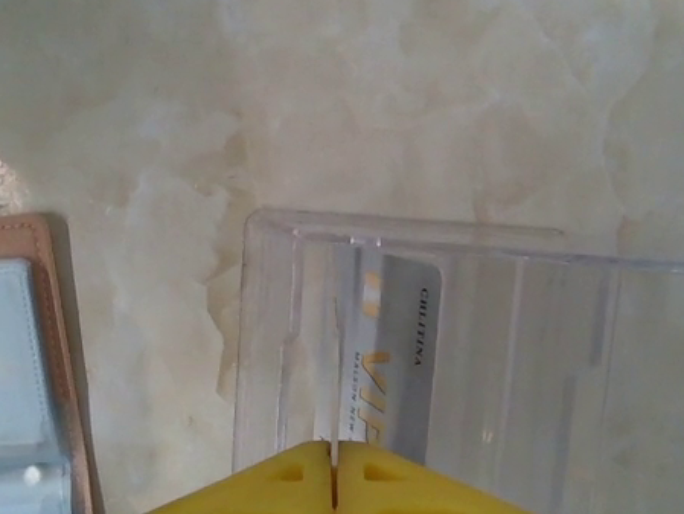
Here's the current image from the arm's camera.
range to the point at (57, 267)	181 mm
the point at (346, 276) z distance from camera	183 mm
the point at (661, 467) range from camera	193 mm
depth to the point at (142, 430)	188 mm
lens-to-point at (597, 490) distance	193 mm
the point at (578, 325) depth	187 mm
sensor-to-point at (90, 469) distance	189 mm
